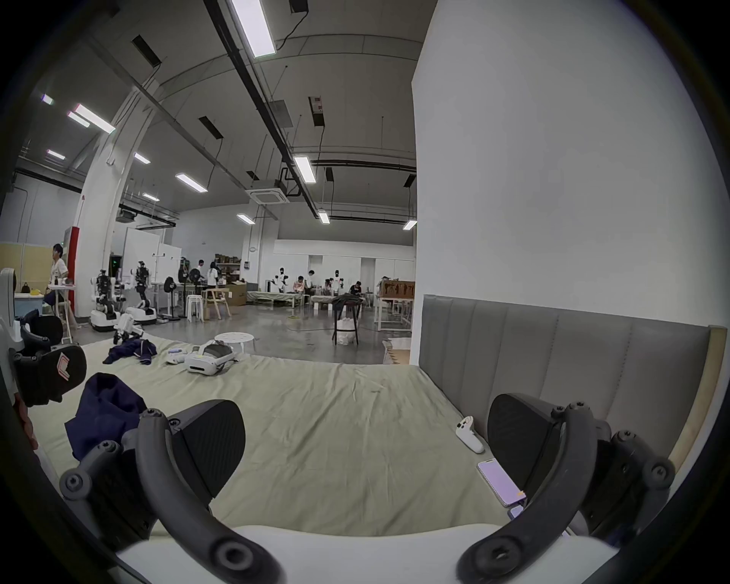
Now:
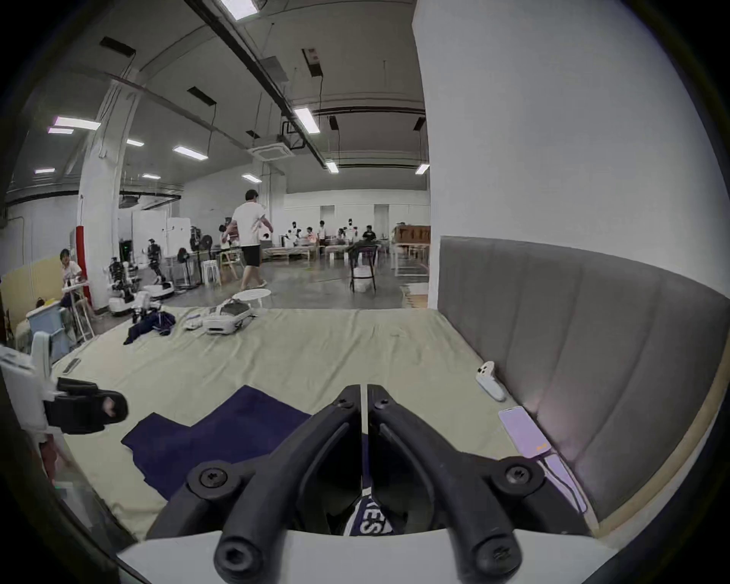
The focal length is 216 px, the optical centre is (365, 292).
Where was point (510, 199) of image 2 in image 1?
[491, 261]
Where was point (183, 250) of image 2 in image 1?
[170, 279]
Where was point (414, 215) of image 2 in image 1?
[400, 270]
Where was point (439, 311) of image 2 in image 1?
[420, 367]
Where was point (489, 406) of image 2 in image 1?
[468, 458]
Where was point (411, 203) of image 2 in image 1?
[397, 258]
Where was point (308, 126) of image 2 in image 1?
[305, 175]
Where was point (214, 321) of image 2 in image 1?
[196, 359]
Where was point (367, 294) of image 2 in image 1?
[349, 347]
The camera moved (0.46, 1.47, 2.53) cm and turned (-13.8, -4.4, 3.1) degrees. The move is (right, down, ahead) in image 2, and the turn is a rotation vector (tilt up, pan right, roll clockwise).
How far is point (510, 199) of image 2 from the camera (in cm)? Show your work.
In image 1: (491, 261)
Lens distortion: too large to triangulate
Estimated depth: about 48.9 cm
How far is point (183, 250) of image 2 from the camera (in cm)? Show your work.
In image 1: (170, 279)
Lens distortion: too large to triangulate
Estimated depth: about 334.0 cm
